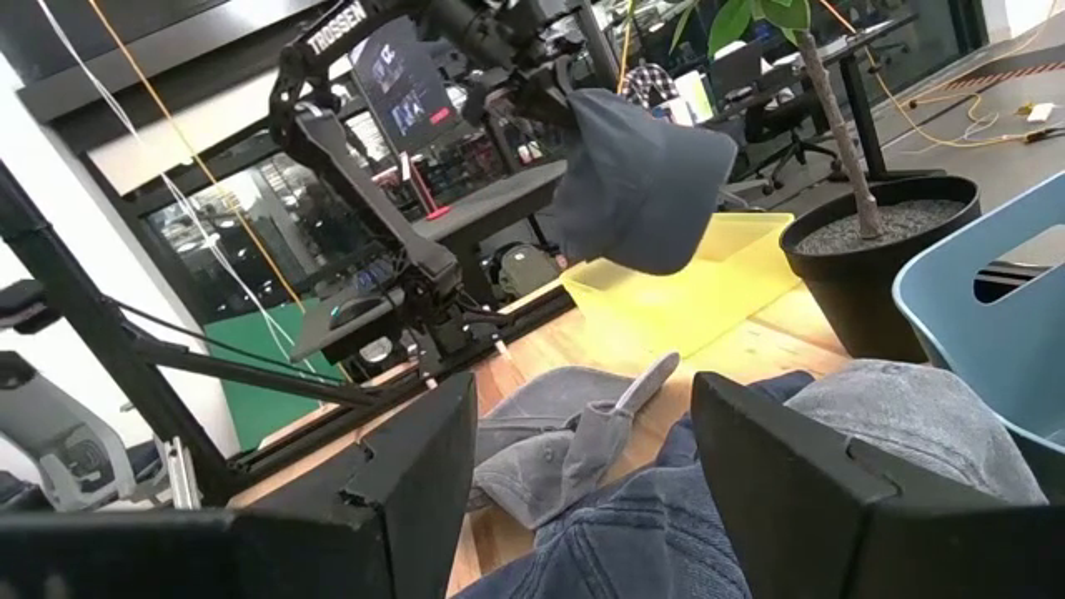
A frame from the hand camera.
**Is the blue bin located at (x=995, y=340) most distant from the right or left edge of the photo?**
Left.

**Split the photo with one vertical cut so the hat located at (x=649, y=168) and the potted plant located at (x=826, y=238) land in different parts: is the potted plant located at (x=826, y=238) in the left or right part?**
Right.

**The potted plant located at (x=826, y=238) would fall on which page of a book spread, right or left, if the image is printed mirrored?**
Left.

